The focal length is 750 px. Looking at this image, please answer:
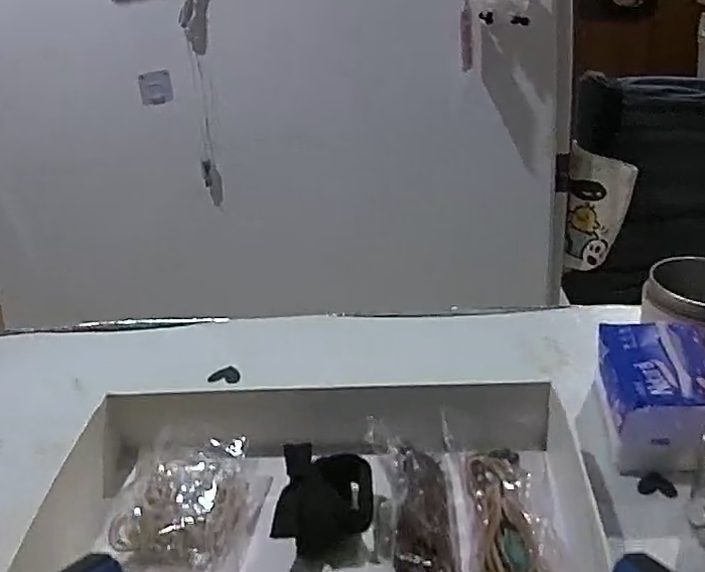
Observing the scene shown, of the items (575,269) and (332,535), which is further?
(575,269)

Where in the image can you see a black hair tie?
(323, 508)

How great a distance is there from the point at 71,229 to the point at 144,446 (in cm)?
92.4

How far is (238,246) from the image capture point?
133.6 cm

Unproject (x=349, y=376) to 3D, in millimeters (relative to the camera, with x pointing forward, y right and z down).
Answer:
(606, -2, 73)

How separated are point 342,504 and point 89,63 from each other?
104.1cm

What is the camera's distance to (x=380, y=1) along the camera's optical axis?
1142 millimetres

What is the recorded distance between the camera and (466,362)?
0.614 m

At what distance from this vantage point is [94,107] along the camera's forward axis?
1240 mm

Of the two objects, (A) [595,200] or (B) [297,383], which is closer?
(B) [297,383]

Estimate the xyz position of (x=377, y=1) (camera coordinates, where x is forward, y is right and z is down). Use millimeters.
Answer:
(1143, 37, -458)

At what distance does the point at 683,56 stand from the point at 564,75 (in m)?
2.263

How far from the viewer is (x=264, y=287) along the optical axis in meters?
1.367

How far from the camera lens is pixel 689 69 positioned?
3040 millimetres

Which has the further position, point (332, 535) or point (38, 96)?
point (38, 96)

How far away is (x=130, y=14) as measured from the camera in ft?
3.825

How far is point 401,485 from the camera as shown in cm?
44.8

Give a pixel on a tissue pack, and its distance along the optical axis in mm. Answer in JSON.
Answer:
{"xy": [656, 387], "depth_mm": 462}

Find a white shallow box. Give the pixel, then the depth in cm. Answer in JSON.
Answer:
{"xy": [328, 407], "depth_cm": 50.6}

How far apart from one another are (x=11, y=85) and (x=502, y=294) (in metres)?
0.975
